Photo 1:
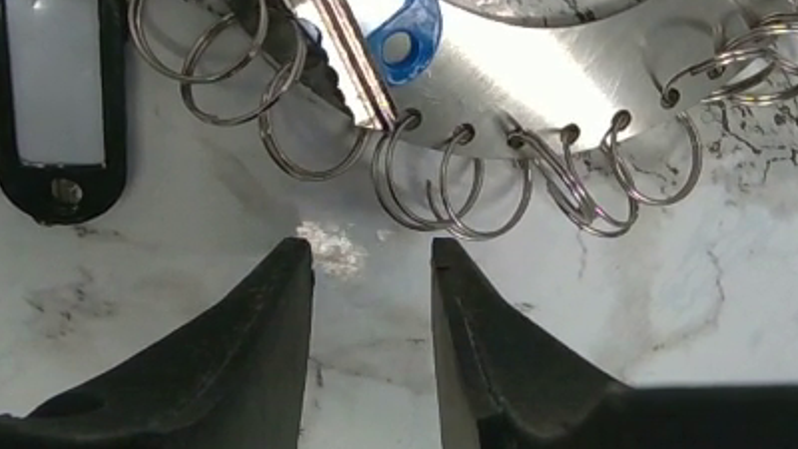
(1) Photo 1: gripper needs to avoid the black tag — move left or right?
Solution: right
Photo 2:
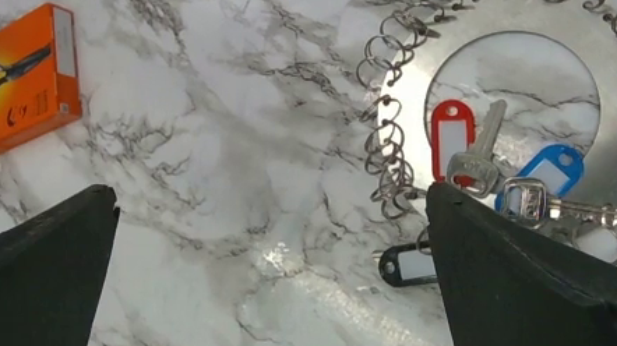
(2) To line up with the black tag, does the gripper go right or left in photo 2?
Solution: right
